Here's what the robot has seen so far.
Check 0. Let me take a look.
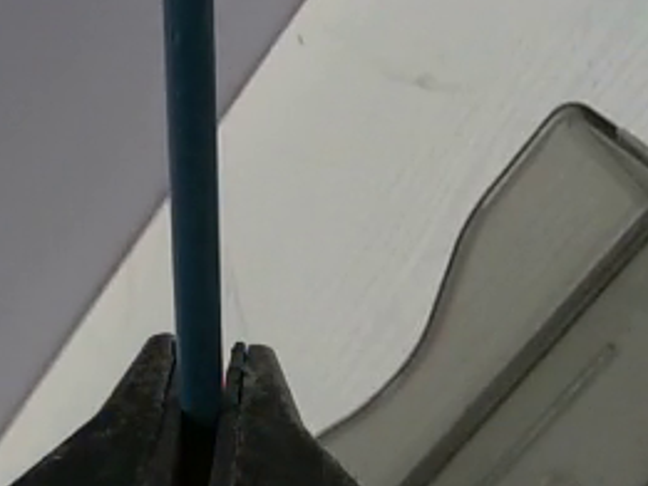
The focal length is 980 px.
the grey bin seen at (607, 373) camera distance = 26.2 cm
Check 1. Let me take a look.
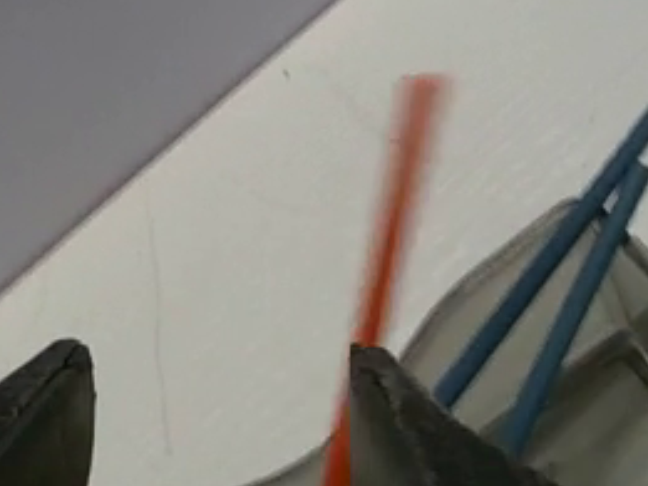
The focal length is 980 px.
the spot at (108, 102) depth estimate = 32.0 cm
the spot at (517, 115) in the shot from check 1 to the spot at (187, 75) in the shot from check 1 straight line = 11.2 cm
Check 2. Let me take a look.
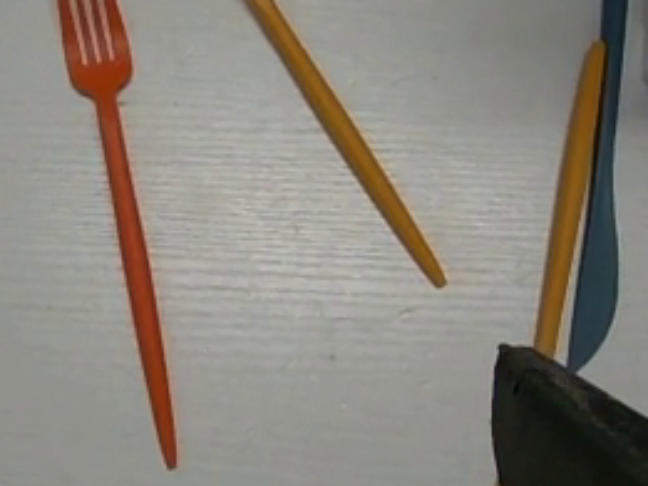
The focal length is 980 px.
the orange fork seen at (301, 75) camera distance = 34.7 cm
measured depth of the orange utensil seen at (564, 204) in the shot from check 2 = 34.8 cm
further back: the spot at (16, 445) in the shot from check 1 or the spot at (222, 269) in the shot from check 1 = the spot at (222, 269) in the shot from check 1
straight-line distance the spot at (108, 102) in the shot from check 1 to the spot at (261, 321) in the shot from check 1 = 9.1 cm
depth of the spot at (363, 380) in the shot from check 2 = 33.2 cm
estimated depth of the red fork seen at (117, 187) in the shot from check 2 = 33.2 cm
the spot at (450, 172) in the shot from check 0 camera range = 30.7 cm
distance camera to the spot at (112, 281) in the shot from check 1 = 32.8 cm
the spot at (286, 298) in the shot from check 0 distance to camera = 33.0 cm
